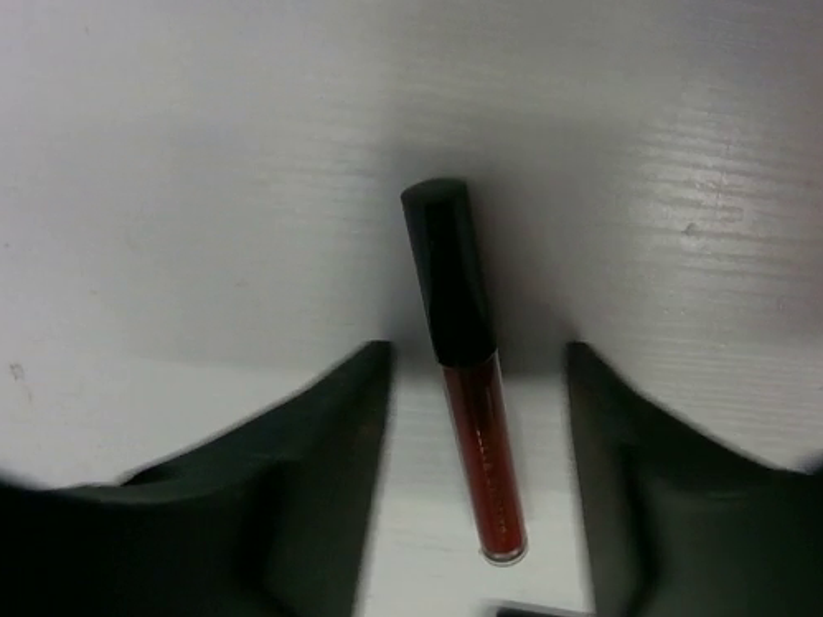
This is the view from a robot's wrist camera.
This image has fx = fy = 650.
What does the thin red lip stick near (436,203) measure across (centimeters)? 1.2 centimeters
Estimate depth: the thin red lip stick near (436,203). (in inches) 4.9 inches
